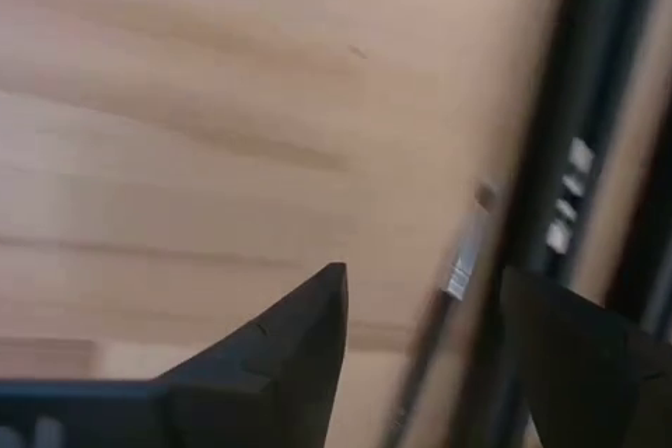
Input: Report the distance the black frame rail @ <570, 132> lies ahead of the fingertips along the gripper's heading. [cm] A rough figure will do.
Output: Looks like 4 centimetres.
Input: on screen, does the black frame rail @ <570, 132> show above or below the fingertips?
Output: In the photo, the black frame rail @ <570, 132> is above the fingertips.
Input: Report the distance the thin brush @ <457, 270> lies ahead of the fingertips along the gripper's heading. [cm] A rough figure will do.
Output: Looks like 4 centimetres.
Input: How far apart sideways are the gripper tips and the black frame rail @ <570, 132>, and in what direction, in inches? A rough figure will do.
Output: Maybe 2 inches right.
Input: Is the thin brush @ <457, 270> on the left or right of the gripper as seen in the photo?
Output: right
